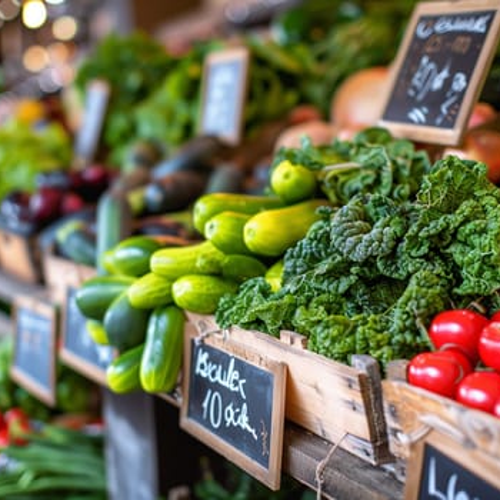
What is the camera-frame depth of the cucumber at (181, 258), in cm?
134.9
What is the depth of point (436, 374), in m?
0.862
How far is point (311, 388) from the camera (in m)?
1.018
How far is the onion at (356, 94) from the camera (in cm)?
212.1
